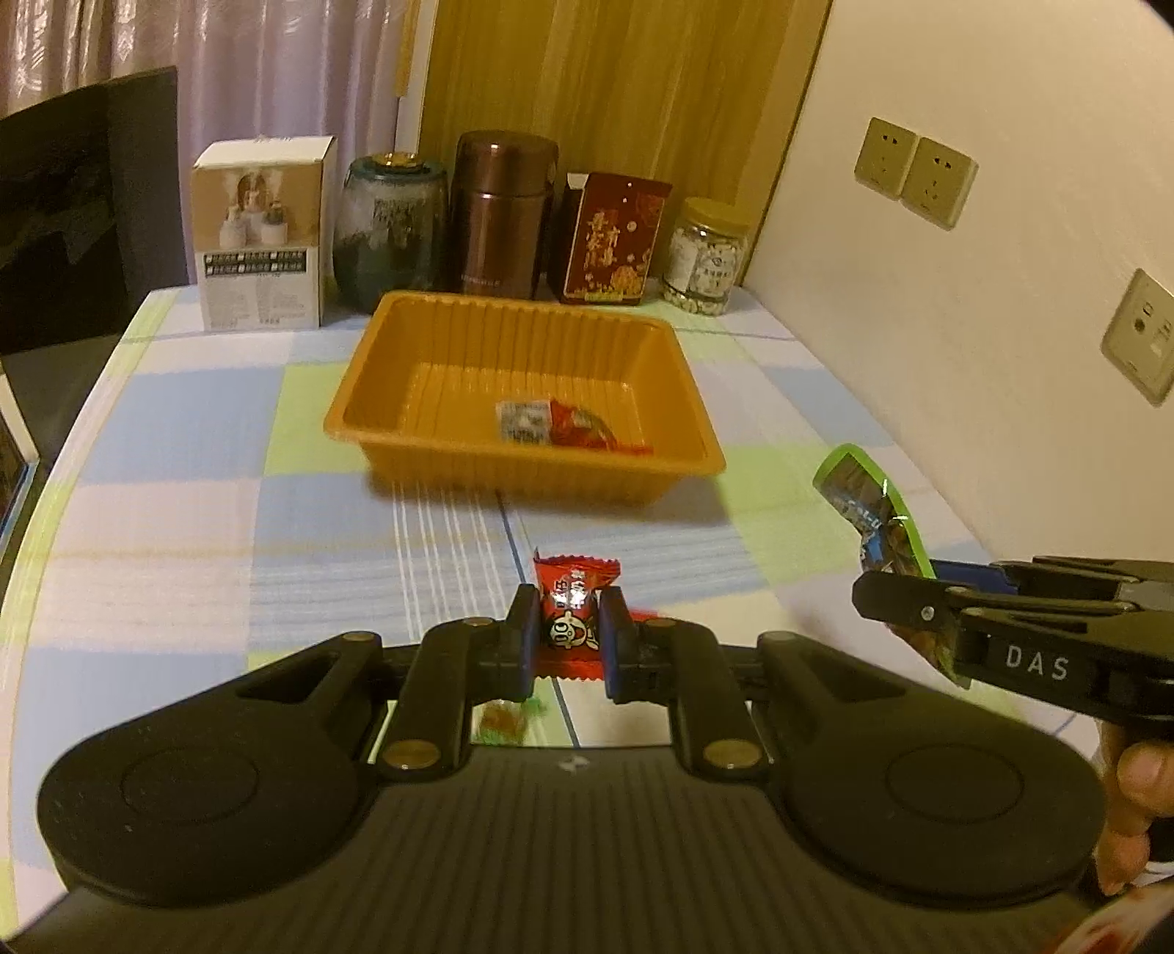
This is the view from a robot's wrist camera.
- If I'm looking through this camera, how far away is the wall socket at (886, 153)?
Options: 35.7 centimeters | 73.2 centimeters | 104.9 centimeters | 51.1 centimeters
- 51.1 centimeters
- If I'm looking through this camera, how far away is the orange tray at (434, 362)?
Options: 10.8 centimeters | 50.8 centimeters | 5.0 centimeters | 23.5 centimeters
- 50.8 centimeters
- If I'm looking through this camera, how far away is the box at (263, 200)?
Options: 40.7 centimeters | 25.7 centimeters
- 40.7 centimeters
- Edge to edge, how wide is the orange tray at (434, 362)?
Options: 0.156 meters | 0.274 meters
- 0.274 meters
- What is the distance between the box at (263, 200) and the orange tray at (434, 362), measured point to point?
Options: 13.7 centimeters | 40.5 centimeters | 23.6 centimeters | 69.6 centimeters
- 23.6 centimeters
